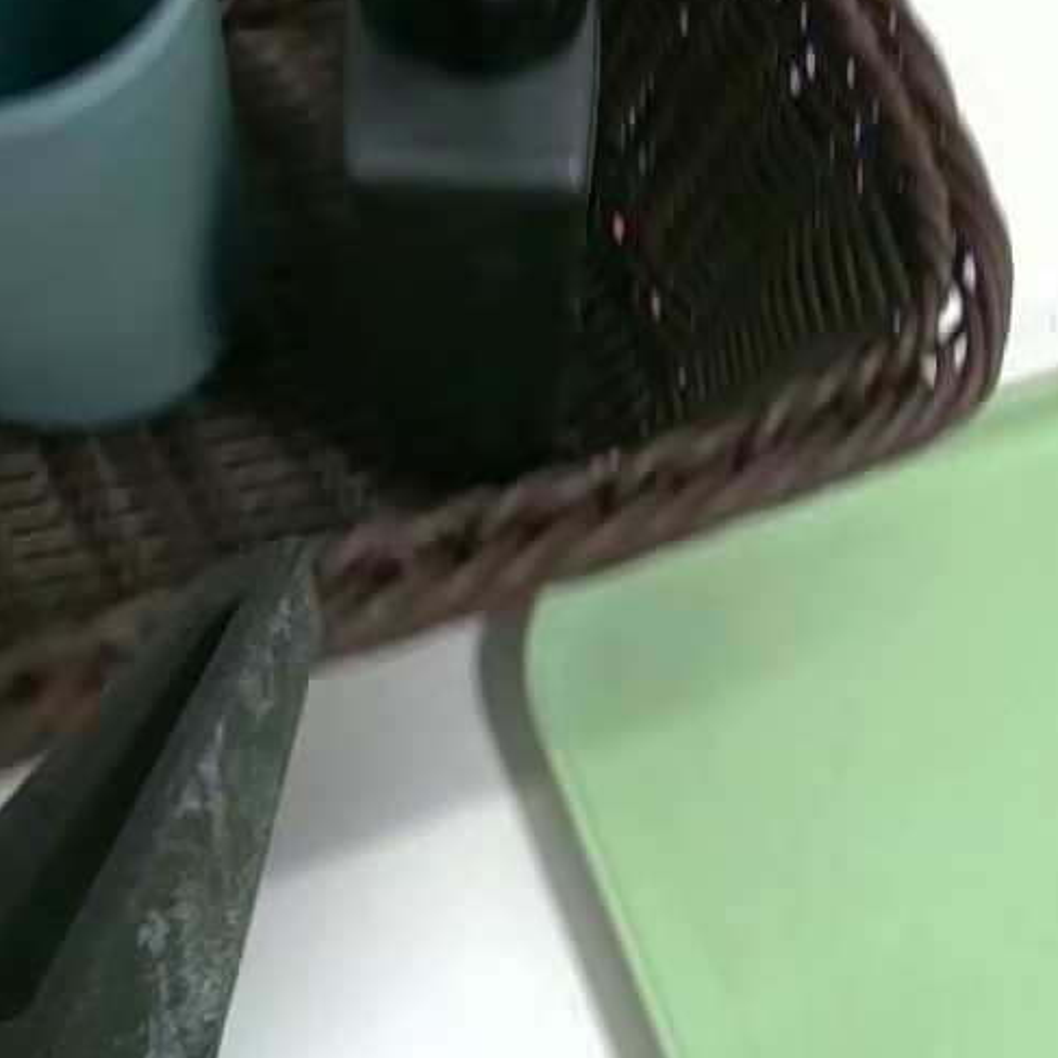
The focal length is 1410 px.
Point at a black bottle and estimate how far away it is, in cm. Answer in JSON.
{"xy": [470, 103], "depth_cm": 19.2}
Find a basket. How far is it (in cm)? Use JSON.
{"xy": [874, 261], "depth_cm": 22.8}
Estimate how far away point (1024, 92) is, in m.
0.362
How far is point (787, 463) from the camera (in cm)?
20.7
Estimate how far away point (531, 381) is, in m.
0.251
